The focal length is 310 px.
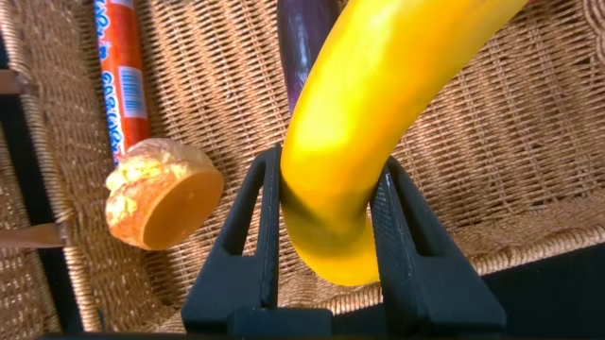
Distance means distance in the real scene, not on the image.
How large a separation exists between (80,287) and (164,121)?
0.136 m

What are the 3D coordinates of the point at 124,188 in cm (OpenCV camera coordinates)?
(-10.7, 0.9, 18.5)

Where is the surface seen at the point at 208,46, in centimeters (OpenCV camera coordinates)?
(-7.6, -10.5, 25.4)

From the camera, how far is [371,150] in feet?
0.325

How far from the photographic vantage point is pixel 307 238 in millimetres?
129

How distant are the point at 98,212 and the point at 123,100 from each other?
8.5cm

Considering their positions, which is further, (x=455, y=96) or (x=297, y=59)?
(x=455, y=96)

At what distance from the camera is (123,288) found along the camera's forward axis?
22.6cm

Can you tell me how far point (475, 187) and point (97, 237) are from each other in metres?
0.280

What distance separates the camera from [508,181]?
229 millimetres

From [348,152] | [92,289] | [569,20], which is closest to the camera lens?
[348,152]

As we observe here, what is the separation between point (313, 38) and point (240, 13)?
0.083 meters

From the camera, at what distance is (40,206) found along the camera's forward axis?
10.96 inches

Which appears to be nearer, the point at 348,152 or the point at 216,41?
the point at 348,152

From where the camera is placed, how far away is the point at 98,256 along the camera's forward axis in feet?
0.702

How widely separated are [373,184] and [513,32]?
20.8cm

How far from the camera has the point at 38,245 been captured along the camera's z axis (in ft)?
0.622

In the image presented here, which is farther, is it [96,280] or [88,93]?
[88,93]

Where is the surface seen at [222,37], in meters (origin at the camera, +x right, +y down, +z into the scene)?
(-0.064, -0.112, 0.252)

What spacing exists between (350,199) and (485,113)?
178 millimetres

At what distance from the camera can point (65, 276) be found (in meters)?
0.279

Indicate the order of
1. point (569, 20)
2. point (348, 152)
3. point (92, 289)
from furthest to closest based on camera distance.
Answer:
point (569, 20)
point (92, 289)
point (348, 152)

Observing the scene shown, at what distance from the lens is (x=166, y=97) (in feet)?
0.845
